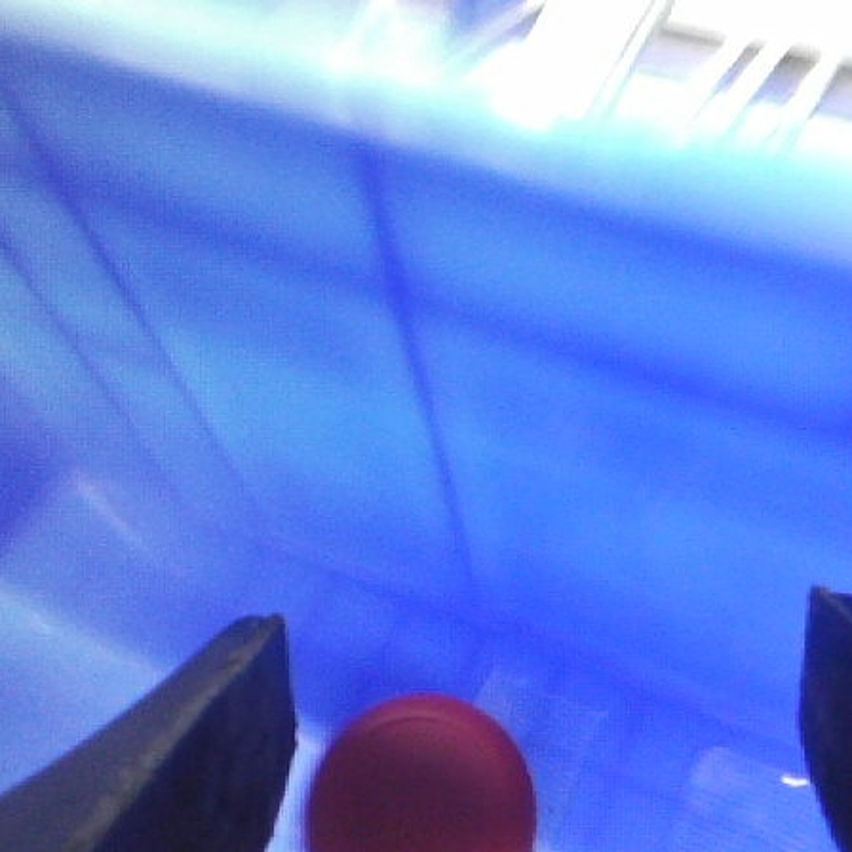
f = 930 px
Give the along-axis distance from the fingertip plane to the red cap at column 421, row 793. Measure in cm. 2.8 cm.
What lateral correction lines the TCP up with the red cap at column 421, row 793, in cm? Left by 2.1 cm.
